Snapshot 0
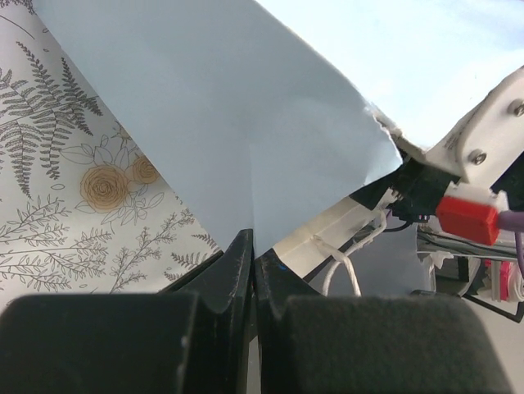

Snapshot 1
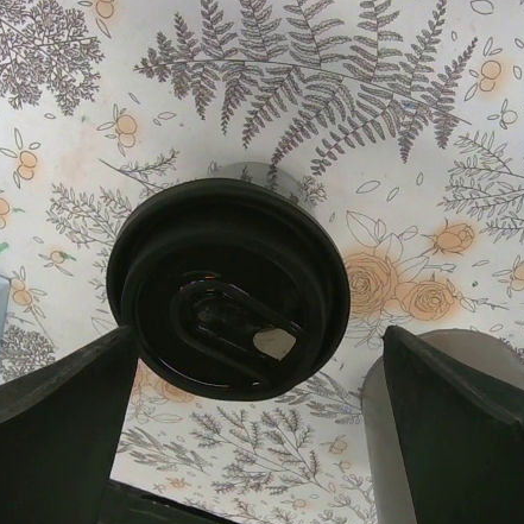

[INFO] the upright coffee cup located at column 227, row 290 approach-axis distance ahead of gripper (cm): 1.5
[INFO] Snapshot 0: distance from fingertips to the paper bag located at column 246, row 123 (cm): 5.3
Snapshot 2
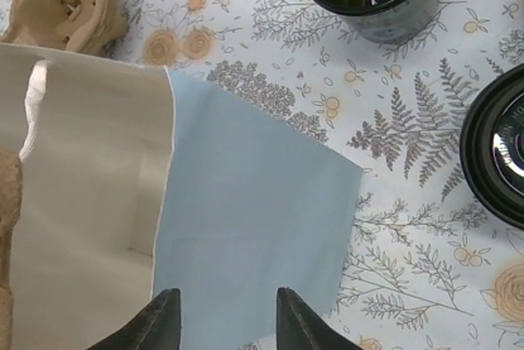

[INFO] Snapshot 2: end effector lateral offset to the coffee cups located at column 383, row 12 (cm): right 8.8
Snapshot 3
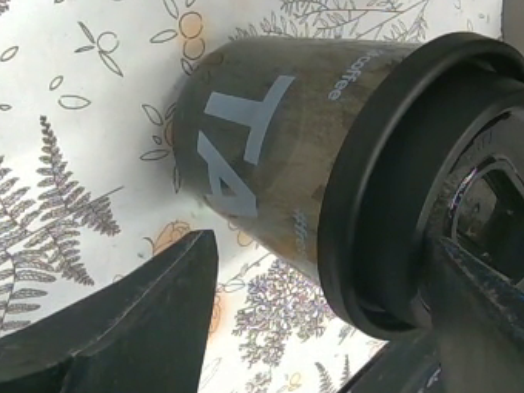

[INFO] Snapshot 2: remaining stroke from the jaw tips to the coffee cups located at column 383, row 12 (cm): 20.2
